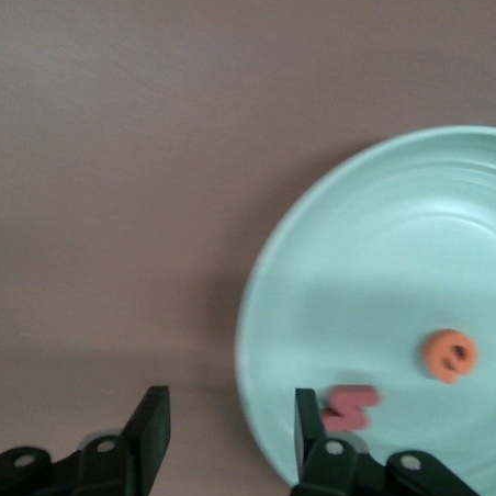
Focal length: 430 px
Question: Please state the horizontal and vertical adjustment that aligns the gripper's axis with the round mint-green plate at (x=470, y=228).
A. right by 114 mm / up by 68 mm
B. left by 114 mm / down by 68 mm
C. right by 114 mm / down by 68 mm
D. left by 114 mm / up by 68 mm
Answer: A

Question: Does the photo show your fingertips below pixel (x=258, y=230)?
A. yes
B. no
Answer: A

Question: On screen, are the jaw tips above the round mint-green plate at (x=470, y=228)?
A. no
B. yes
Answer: A

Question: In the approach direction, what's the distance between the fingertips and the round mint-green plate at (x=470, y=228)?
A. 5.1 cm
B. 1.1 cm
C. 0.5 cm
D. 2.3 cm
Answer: A

